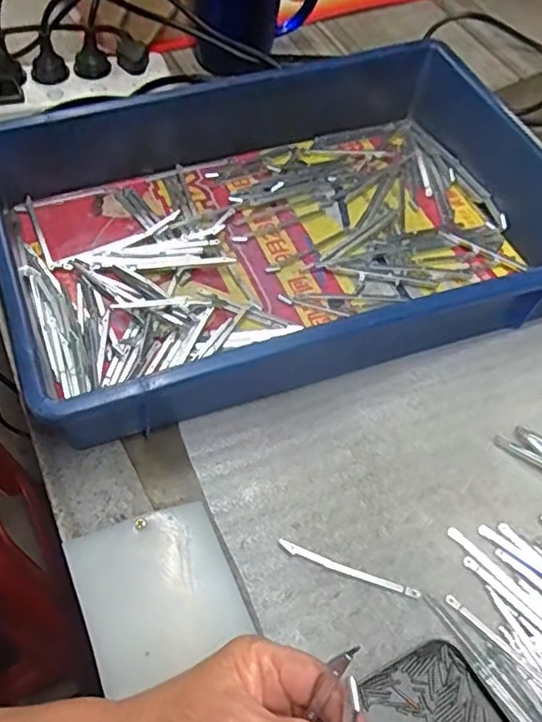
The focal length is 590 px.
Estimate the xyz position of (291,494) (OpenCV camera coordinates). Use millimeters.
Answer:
(13, 90, 392)

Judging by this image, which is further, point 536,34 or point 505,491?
point 536,34

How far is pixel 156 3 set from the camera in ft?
2.141

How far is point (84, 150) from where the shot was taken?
51.3 centimetres

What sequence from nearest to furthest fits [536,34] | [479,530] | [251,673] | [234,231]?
[251,673] < [479,530] < [234,231] < [536,34]

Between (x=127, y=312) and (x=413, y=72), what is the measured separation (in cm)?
34.8

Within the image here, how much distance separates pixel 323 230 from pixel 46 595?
17.57 inches

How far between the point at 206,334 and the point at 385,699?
0.887 feet

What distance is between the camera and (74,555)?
34.1 cm

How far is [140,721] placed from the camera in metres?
0.232

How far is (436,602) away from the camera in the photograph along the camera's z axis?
0.362m

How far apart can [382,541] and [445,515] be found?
0.156ft

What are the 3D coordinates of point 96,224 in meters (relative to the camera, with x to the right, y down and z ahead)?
(-0.152, -0.116, 0.515)

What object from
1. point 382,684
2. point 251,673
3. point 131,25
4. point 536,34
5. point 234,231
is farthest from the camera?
point 536,34

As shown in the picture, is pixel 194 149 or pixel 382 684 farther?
pixel 194 149

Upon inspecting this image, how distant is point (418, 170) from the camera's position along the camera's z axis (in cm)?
58.5

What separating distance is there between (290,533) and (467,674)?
12.9 centimetres

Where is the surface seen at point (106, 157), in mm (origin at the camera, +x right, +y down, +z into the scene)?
(-146, -175, 529)

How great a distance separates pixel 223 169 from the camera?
1.851 feet

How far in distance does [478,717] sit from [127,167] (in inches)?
19.64

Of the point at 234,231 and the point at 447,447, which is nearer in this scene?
the point at 447,447

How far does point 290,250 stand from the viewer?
52.1 cm

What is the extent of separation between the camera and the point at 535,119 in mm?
632
